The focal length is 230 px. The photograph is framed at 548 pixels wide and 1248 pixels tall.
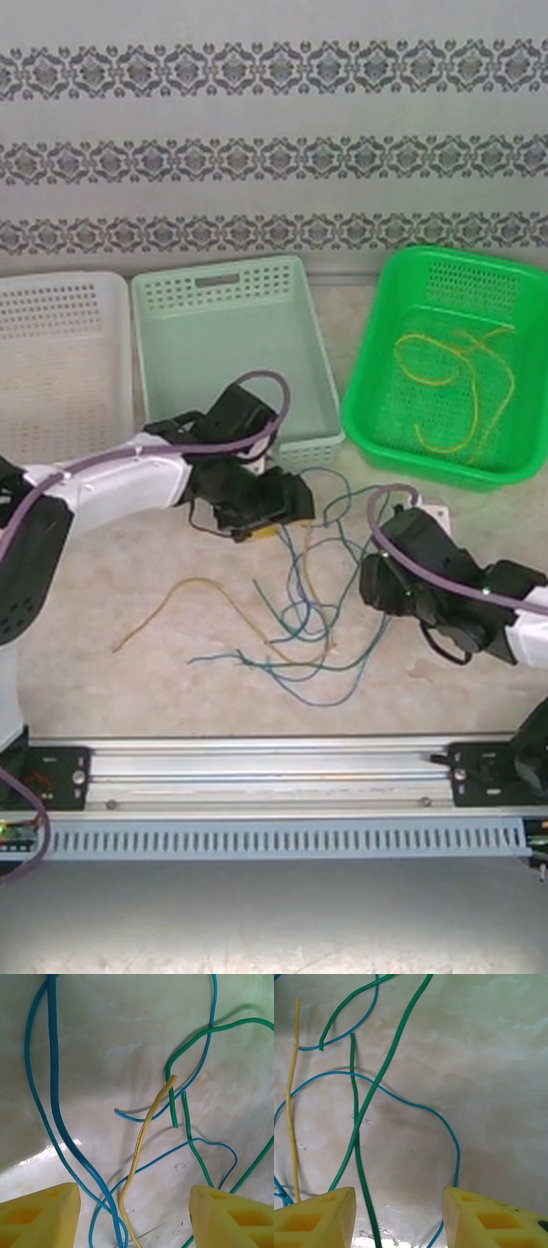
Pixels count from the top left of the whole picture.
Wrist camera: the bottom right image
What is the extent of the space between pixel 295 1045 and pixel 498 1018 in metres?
0.149

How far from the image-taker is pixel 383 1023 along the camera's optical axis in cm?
16.2

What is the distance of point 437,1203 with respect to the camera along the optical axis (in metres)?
0.139

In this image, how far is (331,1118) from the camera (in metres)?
0.159

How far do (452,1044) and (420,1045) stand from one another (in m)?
0.022

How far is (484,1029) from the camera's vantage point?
0.149m

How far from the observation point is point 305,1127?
6.38 inches

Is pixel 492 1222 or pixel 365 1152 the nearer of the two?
pixel 492 1222

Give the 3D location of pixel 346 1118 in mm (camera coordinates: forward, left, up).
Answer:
(157, 46, -6)

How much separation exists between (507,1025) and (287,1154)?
17.7 centimetres

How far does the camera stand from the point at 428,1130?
0.480 ft

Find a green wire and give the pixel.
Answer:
(353, 1071)

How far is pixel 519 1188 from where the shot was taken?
0.133 metres

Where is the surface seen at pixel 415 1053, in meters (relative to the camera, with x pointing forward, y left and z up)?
(0.155, -0.003, 0.039)

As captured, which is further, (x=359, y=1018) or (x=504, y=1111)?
(x=359, y=1018)

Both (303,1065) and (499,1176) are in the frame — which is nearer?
(499,1176)

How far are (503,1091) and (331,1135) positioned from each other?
11.8 cm

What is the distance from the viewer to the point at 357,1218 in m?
0.147
